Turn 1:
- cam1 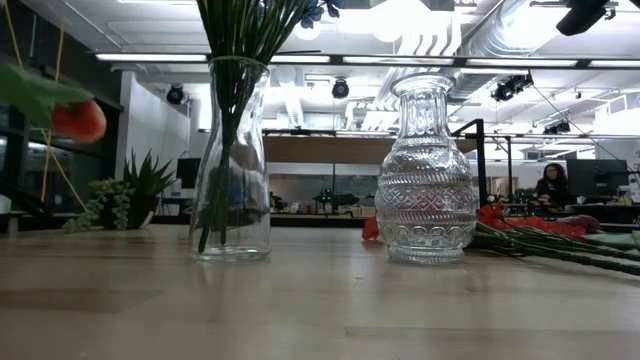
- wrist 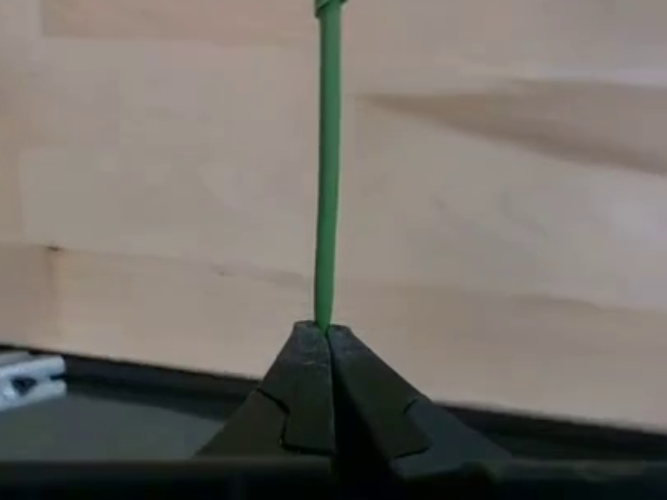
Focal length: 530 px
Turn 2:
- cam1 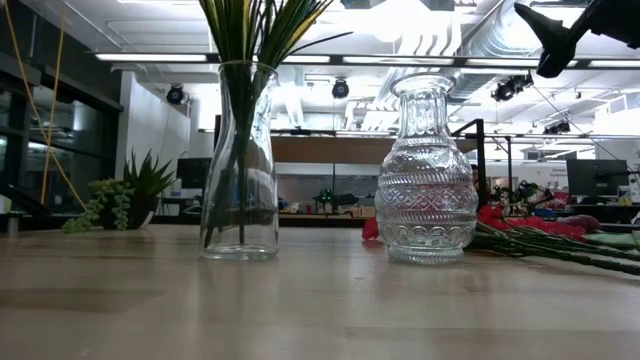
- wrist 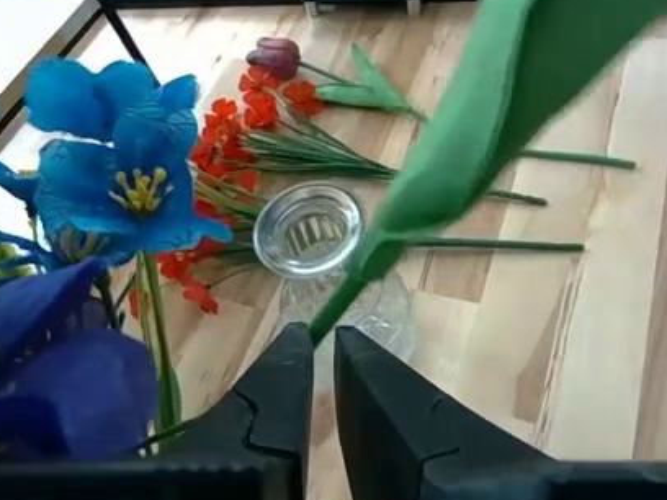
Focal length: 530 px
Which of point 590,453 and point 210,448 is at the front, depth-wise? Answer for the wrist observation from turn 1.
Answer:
Point 210,448.
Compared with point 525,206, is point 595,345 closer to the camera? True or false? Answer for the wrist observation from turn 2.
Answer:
True.
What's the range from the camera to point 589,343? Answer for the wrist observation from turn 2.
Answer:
30.8 centimeters.
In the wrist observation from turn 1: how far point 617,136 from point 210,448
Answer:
19.4 centimeters.
